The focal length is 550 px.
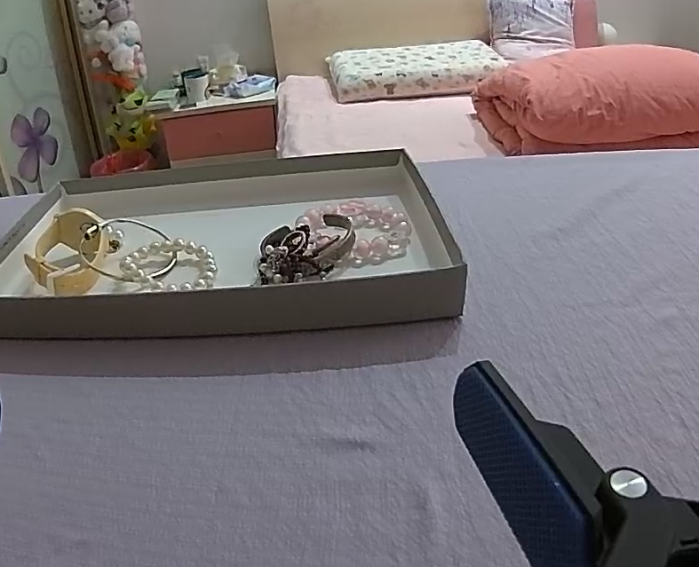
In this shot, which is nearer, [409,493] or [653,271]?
[409,493]

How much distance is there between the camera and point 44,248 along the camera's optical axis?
368 millimetres

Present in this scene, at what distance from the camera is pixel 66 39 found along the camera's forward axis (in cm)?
198.6

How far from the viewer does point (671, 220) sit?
0.405 metres

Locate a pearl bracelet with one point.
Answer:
[169,265]

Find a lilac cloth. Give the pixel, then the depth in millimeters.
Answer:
(628, 311), 315 millimeters

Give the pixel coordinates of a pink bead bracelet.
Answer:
(366, 222)

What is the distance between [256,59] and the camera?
86.85 inches

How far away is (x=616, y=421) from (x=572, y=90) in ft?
3.679

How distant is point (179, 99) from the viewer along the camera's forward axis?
2050mm

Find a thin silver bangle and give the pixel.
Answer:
(132,229)

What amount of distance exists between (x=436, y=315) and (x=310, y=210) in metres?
0.156

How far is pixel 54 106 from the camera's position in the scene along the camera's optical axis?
1.892m

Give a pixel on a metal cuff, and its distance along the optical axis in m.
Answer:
(305, 248), 0.381 m

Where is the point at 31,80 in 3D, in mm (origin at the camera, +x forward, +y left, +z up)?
(1689, 1167, 750)

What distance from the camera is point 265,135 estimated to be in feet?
6.681

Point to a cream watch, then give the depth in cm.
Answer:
[63,250], 41.8 cm

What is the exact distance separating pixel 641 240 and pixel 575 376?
6.87 inches

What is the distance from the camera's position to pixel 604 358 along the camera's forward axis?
28.2cm

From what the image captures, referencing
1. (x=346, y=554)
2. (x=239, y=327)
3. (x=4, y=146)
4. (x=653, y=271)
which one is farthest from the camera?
(x=4, y=146)

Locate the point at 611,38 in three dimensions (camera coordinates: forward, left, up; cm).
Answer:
(217.0, -128.4, 106.0)

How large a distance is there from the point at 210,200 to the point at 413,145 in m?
1.076

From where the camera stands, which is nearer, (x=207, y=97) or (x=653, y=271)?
(x=653, y=271)
